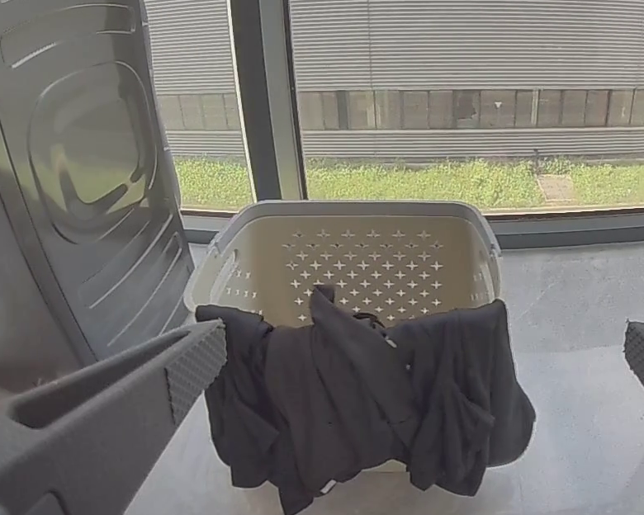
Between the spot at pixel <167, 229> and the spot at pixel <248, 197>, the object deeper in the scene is the spot at pixel <248, 197>.
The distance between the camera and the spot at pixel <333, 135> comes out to 42.5 inches.
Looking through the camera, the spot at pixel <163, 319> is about 36.1 inches away.
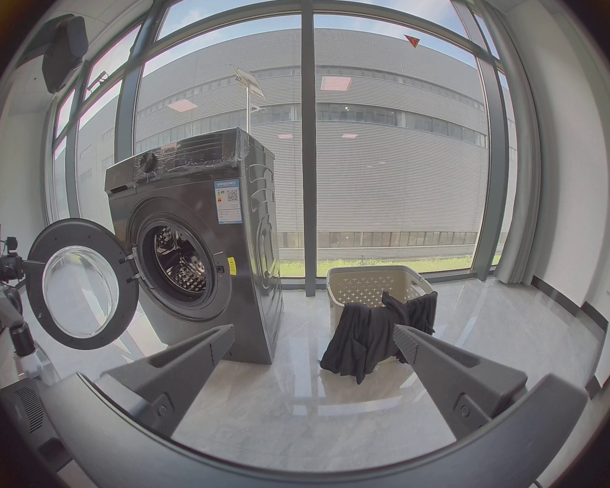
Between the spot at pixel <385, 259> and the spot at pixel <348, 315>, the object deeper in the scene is the spot at pixel <385, 259>.
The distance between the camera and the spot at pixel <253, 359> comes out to 24.2 inches.
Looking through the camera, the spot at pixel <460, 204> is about 40.1 inches away.
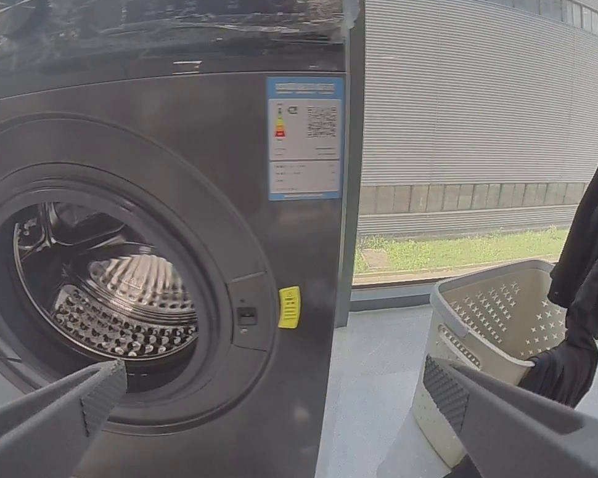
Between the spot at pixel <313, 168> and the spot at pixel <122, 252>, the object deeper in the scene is the spot at pixel <122, 252>.
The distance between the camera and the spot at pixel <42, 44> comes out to 7.8 inches.
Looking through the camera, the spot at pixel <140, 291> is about 23.0 inches away.
